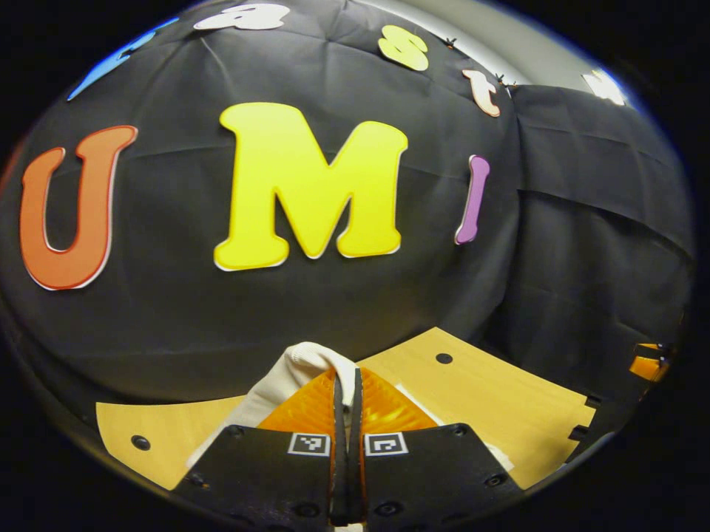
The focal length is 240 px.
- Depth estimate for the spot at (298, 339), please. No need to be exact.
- About 42 centimetres from the camera.
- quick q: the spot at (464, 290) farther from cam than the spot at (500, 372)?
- yep
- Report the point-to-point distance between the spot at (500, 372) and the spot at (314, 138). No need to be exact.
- About 77 centimetres.
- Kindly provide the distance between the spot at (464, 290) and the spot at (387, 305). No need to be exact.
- Close to 33 centimetres.
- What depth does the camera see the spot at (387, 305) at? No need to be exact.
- Maybe 53 centimetres.
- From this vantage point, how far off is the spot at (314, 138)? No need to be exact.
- I'd say 32 centimetres.
